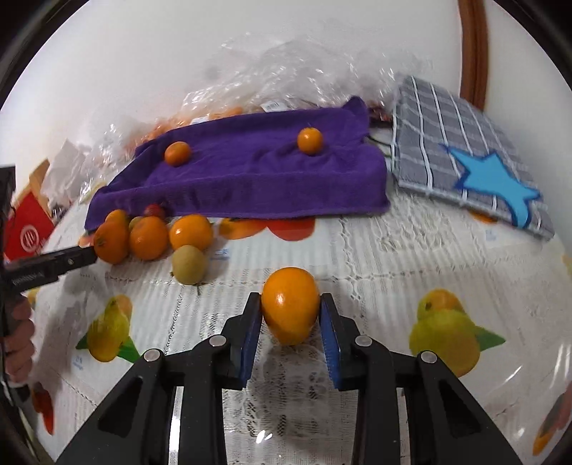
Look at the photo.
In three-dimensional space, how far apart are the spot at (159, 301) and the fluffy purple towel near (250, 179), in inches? About 4.8in.
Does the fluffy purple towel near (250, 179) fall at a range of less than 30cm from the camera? Yes.
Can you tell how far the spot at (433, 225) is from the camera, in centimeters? About 16.4cm.
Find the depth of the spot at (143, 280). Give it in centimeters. About 15.7cm.
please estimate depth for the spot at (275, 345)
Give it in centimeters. About 11.7cm.
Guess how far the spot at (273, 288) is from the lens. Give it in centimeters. About 10.6cm.
